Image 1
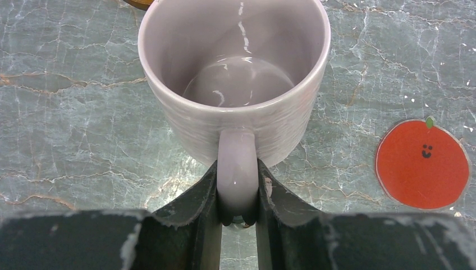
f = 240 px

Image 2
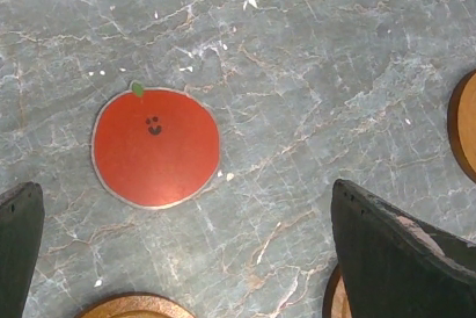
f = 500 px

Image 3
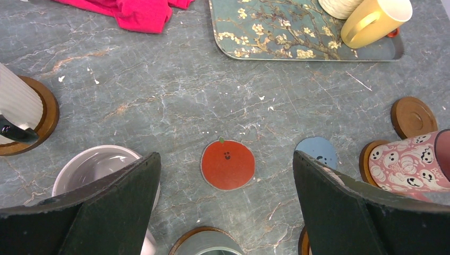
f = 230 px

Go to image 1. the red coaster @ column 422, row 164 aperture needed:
8.8 centimetres
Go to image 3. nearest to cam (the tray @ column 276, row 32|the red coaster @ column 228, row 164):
The red coaster
